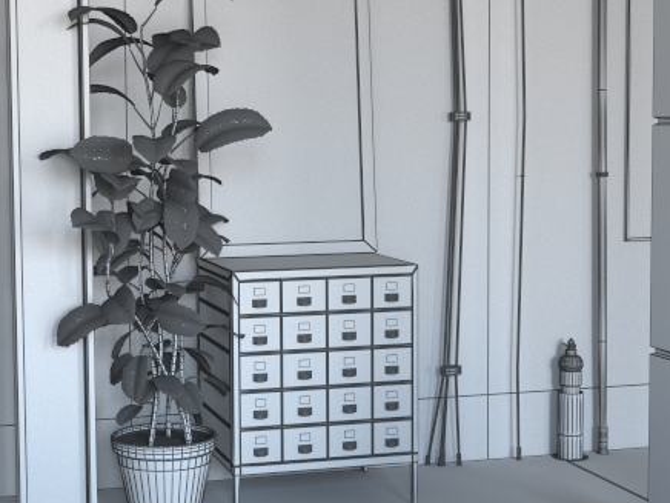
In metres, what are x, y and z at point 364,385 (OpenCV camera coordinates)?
(0.12, 0.55, 5.66)

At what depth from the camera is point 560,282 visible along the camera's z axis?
6646 millimetres

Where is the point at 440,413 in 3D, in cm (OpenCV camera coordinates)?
(49, 76, 651)

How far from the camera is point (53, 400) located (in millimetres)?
5269

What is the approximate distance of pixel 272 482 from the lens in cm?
615

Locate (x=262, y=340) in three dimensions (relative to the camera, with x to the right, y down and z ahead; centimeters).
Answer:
(-29, 36, 548)

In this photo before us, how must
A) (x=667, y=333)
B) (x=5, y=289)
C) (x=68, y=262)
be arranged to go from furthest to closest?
(x=5, y=289) > (x=68, y=262) > (x=667, y=333)

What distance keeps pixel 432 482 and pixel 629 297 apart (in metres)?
1.41

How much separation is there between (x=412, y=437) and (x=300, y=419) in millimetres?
499

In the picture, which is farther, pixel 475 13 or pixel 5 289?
pixel 475 13

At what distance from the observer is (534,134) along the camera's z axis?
6535 mm

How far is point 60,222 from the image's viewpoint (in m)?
5.22

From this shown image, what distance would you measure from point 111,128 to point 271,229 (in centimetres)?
83

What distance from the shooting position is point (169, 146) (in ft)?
15.3

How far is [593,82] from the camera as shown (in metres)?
6.61

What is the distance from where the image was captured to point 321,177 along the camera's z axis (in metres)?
6.09

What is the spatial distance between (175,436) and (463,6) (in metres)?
2.40

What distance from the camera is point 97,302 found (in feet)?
19.5

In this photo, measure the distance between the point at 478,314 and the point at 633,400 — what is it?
0.95 meters

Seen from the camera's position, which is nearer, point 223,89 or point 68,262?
point 68,262

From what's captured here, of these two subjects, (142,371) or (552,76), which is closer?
(142,371)

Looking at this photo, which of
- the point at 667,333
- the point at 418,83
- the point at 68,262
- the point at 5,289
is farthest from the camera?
the point at 418,83

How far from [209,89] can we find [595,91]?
192cm
